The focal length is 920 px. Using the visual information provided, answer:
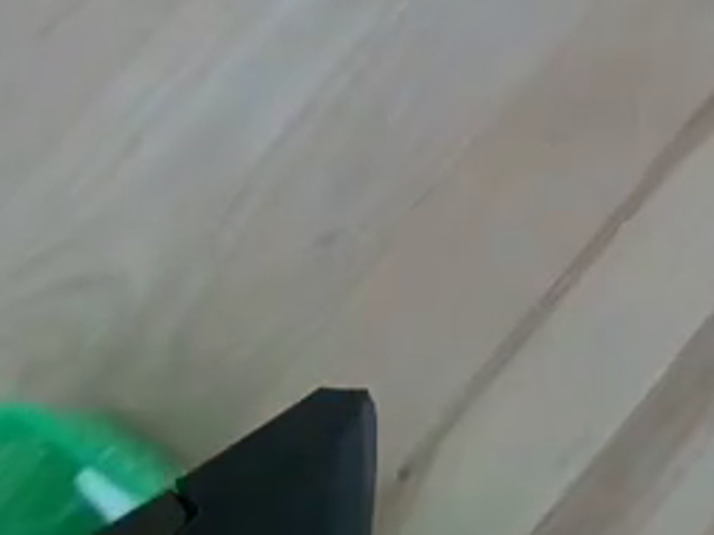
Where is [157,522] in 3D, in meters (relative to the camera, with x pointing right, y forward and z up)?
(-0.015, 0.072, -0.019)

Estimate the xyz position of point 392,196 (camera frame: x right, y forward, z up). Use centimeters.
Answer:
(1.2, 28.1, 2.2)

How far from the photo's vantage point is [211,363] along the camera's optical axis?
0.938 feet

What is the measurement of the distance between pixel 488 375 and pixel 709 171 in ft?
0.315

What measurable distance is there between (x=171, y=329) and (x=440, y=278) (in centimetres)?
8.2

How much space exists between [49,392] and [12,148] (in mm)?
72

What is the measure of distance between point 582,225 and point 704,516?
0.106m

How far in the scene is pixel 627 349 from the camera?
11.25 inches

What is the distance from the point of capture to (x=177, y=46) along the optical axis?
10.90 inches

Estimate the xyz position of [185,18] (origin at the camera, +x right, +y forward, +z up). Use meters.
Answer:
(-0.049, 0.276, 0.073)

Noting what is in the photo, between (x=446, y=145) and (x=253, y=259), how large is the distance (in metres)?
0.067

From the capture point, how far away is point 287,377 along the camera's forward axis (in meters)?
0.286

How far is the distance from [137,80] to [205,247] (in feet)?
0.172

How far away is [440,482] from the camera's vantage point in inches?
11.40

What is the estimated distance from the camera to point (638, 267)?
0.283 metres

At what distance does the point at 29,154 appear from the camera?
11.02 inches

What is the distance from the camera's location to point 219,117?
27.9 centimetres

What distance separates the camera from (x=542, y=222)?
0.925ft
